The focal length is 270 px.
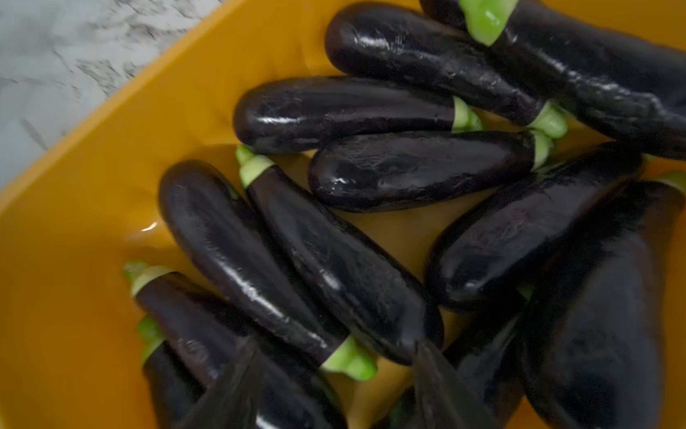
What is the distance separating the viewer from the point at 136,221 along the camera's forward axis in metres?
0.17

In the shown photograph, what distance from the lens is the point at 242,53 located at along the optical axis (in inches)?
5.94

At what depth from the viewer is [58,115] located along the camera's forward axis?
19.8 cm

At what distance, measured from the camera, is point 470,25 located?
0.15 meters

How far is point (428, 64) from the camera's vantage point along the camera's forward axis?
0.520 feet

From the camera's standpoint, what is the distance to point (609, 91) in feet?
0.44

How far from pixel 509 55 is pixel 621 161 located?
0.08 meters

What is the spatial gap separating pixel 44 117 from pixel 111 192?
12.5 cm

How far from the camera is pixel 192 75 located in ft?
0.46

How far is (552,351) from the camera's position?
11.3cm

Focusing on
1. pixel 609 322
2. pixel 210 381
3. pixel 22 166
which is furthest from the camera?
pixel 22 166

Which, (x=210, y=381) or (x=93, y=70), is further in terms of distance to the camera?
(x=93, y=70)

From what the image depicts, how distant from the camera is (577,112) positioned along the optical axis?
5.81 inches

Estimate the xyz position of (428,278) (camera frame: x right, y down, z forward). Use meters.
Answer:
(0.044, 0.031, 0.146)

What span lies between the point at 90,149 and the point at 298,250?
0.11 meters

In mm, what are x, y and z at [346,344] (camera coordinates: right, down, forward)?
(1, 61, 142)

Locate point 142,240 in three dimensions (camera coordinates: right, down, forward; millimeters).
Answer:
(-136, 17, 179)

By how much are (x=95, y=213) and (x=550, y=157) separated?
0.867 ft

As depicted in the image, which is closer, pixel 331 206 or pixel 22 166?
pixel 331 206

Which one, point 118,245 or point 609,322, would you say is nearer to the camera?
point 609,322

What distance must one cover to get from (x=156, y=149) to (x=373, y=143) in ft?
0.41

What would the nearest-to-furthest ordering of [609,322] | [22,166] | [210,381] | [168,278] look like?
[609,322] → [210,381] → [168,278] → [22,166]

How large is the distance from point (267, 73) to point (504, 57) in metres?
0.14
